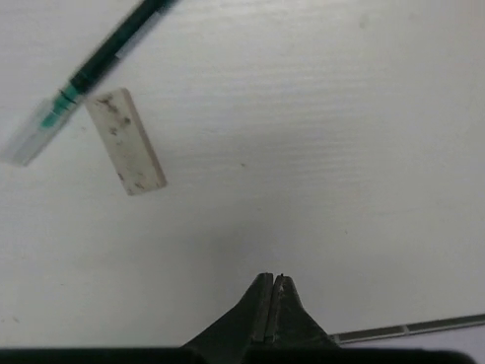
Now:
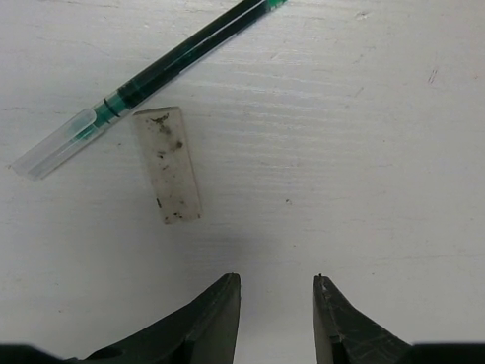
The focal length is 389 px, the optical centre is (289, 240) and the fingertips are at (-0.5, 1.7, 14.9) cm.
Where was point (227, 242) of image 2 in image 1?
[194, 209]
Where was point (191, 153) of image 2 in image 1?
[145, 129]
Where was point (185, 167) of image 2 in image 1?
[136, 141]
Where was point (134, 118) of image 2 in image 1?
[88, 103]
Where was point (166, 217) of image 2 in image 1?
[129, 189]
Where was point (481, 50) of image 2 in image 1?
out of view
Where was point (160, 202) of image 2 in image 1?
[121, 176]
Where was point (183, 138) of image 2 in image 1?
[130, 115]
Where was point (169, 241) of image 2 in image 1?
[138, 211]
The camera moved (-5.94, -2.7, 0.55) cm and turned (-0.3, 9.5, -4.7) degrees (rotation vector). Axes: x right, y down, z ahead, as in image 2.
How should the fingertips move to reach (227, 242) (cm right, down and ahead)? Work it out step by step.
Match in image 1: (194, 209)
Lens distortion: small
Without the rotation = (194, 209) rotated by (0.3, -9.5, 4.7) degrees = (125, 194)
Shift in x = 125 − 227 = -102 px
Pixels from centre = 125 − 289 = -164 px
Depth = (focal length × move right − pixels from centre × move ahead) / shift = (389 × (-5.94) − (-164) × 0.55) / (-102) = (-2310.66 − (-90.2)) / (-102) = -2220.46 / (-102) = 21.8 cm
Right of the camera = (x − centre x) × depth / focal length = (227 − 289) × 21.8 / 389 = -3.5 cm
Down from the camera = (y − centre y) × depth / focal length = (242 − 240) × 21.8 / 389 = 0.1 cm
From the fingertips = (right, down, depth) − fingertips = (-3.5, 0.1, 21.8) − (-0.5, 1.7, 14.9) = (-3.0, -1.6, 6.9) cm
Would closing now pinch that exact spot? no
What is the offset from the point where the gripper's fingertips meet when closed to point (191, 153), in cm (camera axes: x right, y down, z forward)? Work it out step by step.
Match in image 1: (145, 129)
Lens distortion: small
Without the rotation = (145, 129) rotated by (0.3, -9.5, 4.7) degrees = (77, 103)
Shift in x = 77 − 191 = -114 px
Pixels from centre = 77 − 289 = -212 px
Depth = (focal length × move right − pixels from centre × move ahead) / shift = (389 × (-5.94) − (-212) × 0.55) / (-114) = (-2310.66 − (-116.6)) / (-114) = -2194.06 / (-114) = 19.2 cm
Right of the camera = (x − centre x) × depth / focal length = (191 − 289) × 19.2 / 389 = -4.8 cm
Down from the camera = (y − centre y) × depth / focal length = (153 − 240) × 19.2 / 389 = -4.3 cm
From the fingertips = (right, down, depth) − fingertips = (-4.8, -4.3, 19.2) − (-0.5, 1.7, 14.9) = (-4.3, -6.0, 4.3) cm
Would closing now pinch that exact spot? no
